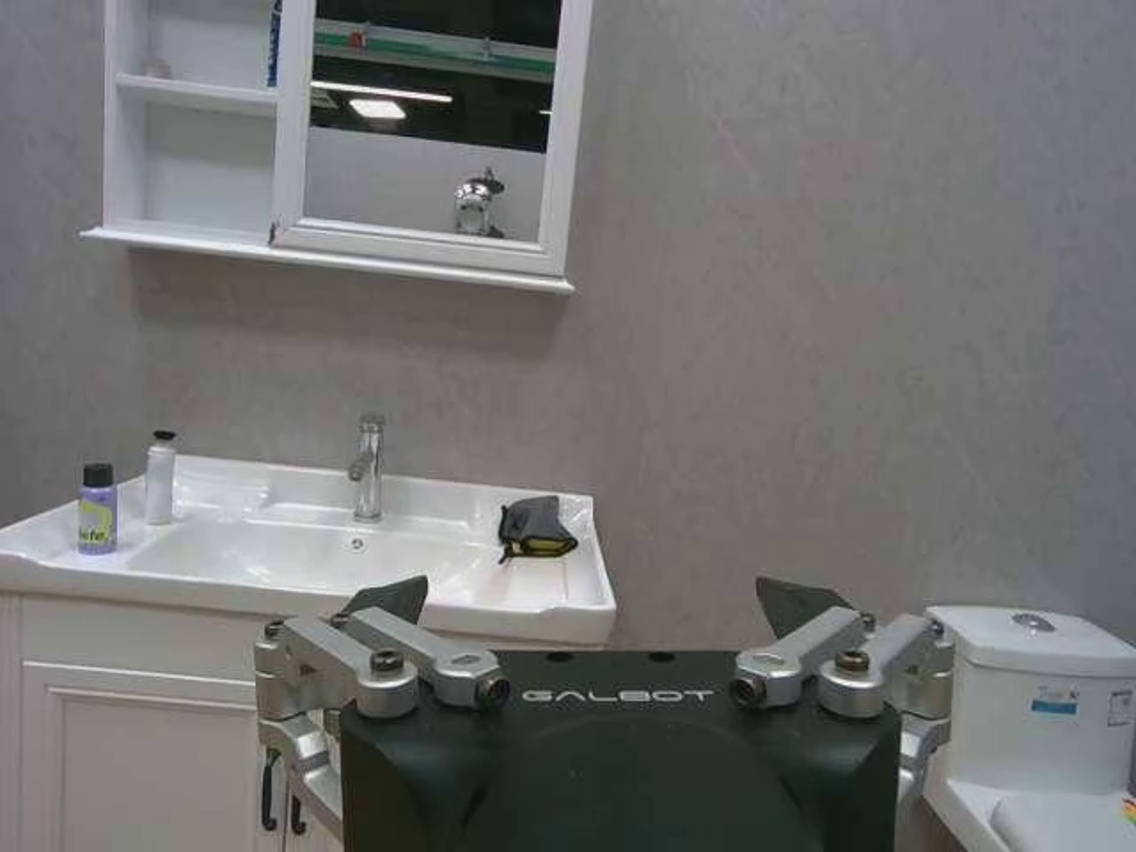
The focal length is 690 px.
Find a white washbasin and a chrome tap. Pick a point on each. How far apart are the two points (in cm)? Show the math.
White washbasin: at (267, 540), depth: about 114.1 cm
Chrome tap: at (364, 471), depth: about 116.8 cm
Gap across the image: about 19.3 cm
Depth gap = 116.8 - 114.1 = 2.7 cm
Straight-line distance = sqrt(gap across the image^2 + depth gap^2) = sqrt(19.3^2 + 2.7^2) = 19.5 cm
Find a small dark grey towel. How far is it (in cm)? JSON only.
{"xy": [529, 531], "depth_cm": 112.8}
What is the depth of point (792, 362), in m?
1.24
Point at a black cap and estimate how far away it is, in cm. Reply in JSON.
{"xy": [96, 474], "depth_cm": 89.4}
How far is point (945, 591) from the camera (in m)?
1.32
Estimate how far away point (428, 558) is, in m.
1.16
